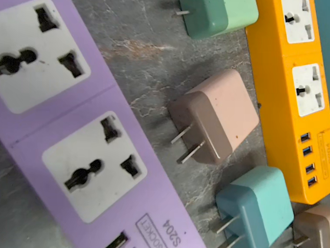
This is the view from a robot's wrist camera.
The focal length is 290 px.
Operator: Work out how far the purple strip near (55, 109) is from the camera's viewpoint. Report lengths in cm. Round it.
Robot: About 13cm.
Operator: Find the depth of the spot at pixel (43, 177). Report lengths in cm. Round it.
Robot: 12cm.
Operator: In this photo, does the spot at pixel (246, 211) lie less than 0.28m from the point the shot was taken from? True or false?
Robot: True.
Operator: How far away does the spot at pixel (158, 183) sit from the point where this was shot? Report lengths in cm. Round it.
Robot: Close to 15cm.
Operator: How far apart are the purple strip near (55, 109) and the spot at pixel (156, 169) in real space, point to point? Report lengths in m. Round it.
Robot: Just about 0.05m.
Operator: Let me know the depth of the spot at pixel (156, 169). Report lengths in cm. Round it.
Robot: Estimated at 15cm.
